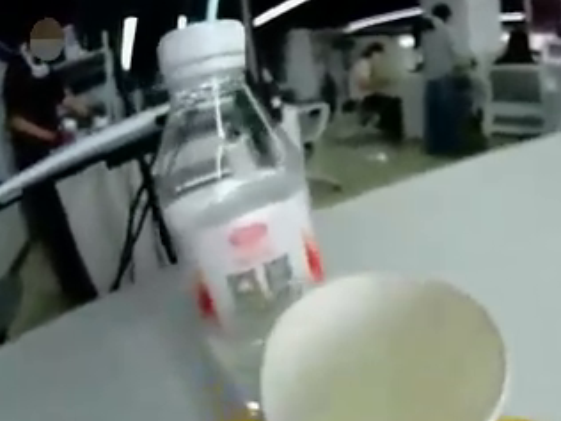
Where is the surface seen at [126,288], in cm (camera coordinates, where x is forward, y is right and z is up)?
(35.1, -15.7, -7.2)

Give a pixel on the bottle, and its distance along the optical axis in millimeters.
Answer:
(238, 246), 125 millimeters

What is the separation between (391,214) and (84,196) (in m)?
1.43

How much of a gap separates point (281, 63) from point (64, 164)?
4683 millimetres

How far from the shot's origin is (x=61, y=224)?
148.5 cm

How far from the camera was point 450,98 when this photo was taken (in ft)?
10.45

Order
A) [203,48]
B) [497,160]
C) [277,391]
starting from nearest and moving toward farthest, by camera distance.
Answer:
1. [277,391]
2. [203,48]
3. [497,160]

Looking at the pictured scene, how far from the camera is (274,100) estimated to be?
1.666ft

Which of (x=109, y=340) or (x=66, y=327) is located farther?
(x=66, y=327)

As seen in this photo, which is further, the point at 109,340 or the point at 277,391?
the point at 109,340

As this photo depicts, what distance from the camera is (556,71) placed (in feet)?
5.86

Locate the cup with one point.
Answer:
(382, 388)

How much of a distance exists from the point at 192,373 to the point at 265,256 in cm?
13.2

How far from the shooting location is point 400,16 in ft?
14.35

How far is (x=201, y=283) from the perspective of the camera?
0.13m

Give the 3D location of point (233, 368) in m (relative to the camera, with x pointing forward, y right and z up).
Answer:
(0.147, -0.022, -0.064)

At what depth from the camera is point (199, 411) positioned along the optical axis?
0.609 ft

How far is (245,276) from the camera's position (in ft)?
0.42

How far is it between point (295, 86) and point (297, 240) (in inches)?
190.50
